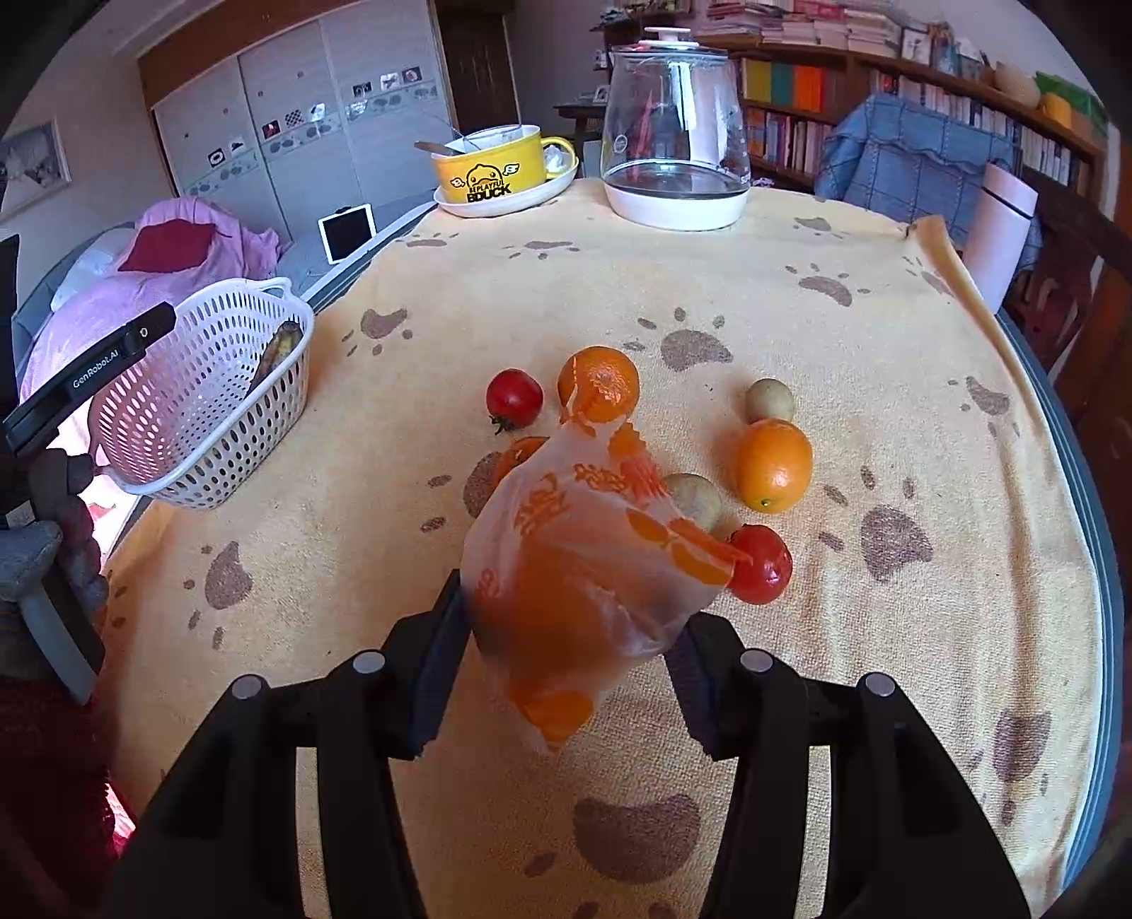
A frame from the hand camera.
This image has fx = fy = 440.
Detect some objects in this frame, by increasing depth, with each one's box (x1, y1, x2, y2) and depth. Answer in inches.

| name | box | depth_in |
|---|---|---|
| red tomato | [728, 525, 792, 605] | 5.6 |
| orange fruit | [736, 418, 813, 514] | 6.3 |
| small beige round fruit | [663, 474, 723, 532] | 6.5 |
| small beige round fruit | [745, 378, 795, 423] | 7.7 |
| orange fruit | [558, 346, 640, 423] | 7.8 |
| red tomato | [486, 368, 543, 433] | 8.3 |
| glass electric kettle | [601, 28, 751, 230] | 12.3 |
| yellow mug | [432, 124, 578, 204] | 15.2 |
| white saucer | [434, 168, 577, 218] | 16.1 |
| white tablet | [318, 204, 376, 266] | 43.6 |

